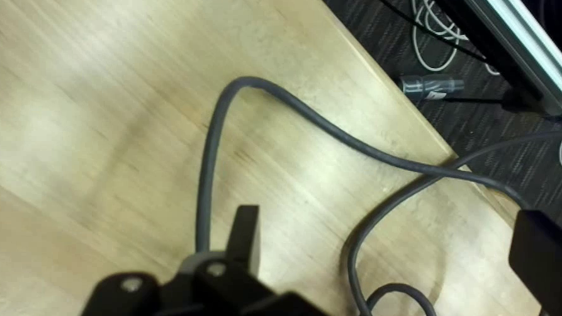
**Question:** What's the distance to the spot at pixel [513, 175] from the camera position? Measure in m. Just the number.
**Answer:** 1.563

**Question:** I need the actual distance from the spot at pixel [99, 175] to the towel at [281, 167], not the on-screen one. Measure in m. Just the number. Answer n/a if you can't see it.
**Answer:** n/a

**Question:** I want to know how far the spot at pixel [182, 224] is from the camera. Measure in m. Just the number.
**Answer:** 0.256

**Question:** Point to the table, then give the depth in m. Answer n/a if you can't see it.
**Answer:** [89, 44], 0.233 m

